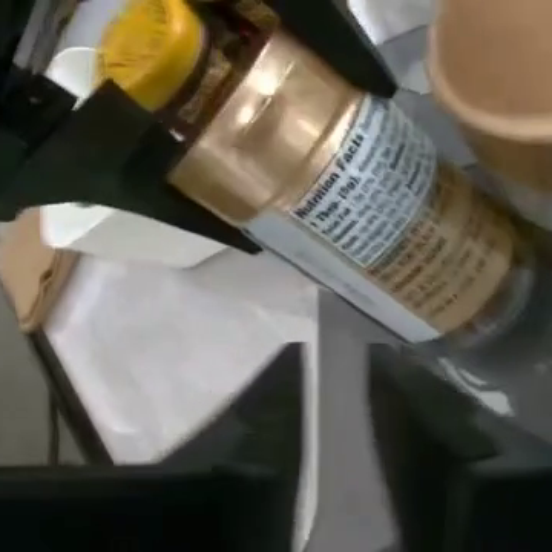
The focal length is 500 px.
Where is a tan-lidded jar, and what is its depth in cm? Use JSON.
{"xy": [310, 166], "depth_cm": 12.2}
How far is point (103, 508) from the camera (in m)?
0.04
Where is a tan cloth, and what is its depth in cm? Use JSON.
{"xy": [34, 267], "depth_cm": 41.0}
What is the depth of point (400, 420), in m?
0.08
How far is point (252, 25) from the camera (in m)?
0.20
